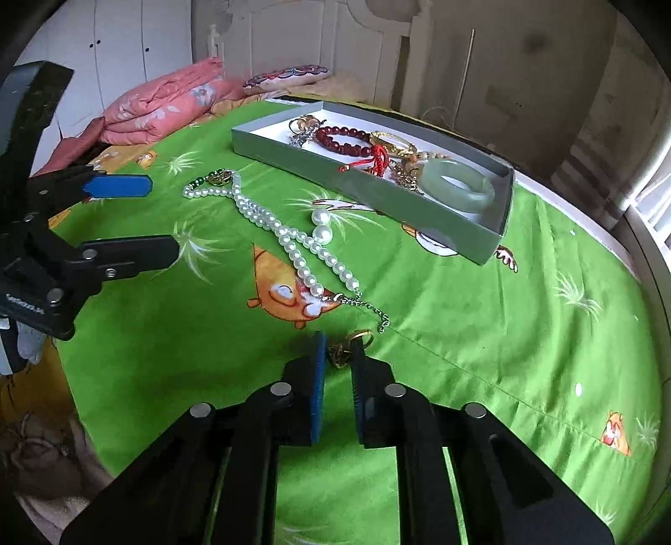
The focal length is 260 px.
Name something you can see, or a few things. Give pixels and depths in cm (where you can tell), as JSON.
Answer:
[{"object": "folded pink quilt", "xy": [164, 105], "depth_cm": 70.3}, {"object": "box", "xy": [365, 197], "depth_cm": 20.3}, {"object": "small gold ring", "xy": [339, 356]}]

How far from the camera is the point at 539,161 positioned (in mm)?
716

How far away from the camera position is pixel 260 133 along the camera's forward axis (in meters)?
0.28

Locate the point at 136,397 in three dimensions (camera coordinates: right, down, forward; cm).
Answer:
(-11.3, 6.8, 10.0)

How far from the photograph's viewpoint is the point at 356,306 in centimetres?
14.8

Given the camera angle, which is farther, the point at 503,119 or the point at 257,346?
the point at 503,119

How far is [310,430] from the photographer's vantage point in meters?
0.07

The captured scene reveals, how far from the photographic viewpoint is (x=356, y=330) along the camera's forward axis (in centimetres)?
13.7

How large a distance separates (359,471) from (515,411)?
0.09m

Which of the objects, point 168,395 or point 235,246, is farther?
point 235,246

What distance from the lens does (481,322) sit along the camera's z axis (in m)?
0.14

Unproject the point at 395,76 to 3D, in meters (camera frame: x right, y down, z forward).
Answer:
(0.245, -0.852, 0.836)

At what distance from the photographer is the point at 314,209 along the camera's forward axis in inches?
7.95

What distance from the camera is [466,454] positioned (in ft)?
0.17

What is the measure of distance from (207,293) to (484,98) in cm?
111.0

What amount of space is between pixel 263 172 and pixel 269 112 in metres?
0.24

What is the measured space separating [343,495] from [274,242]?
159 millimetres

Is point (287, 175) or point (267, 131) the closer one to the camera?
point (287, 175)
